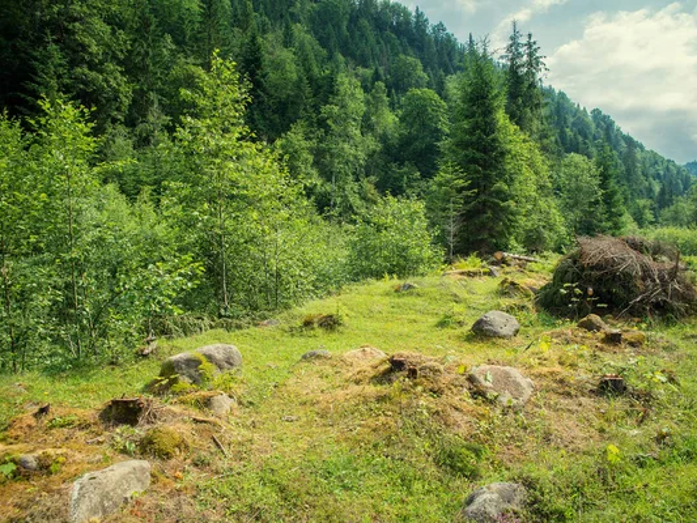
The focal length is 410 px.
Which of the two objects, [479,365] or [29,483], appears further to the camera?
[479,365]

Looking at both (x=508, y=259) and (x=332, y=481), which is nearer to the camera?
(x=332, y=481)

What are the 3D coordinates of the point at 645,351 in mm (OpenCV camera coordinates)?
(6019, 1817, 8395)

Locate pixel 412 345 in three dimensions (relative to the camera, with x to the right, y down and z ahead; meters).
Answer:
(1.55, 2.04, 9.98)

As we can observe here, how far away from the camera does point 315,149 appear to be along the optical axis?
44830 millimetres

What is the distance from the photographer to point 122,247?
31.6ft

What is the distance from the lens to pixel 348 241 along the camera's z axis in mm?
20969

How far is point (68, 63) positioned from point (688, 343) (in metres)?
36.4

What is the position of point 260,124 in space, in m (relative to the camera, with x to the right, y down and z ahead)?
(-9.64, -15.04, 45.40)

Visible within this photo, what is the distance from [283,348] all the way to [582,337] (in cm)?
669

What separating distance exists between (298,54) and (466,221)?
5731 cm

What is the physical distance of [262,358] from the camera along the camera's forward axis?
8.83 metres

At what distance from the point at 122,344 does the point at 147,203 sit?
15512 millimetres

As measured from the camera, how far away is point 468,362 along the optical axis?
25.2ft

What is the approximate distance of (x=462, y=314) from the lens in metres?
12.3

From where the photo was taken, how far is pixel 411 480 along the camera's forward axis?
486cm

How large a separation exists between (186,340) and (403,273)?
35.4ft

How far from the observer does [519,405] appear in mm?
6117

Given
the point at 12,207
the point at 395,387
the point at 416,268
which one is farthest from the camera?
the point at 416,268

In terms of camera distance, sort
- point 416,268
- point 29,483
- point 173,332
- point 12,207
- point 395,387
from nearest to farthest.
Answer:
point 29,483
point 395,387
point 12,207
point 173,332
point 416,268

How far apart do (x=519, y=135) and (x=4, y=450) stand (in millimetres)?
32457

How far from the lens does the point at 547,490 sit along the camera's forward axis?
4.44 meters

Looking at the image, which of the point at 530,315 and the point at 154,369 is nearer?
the point at 154,369
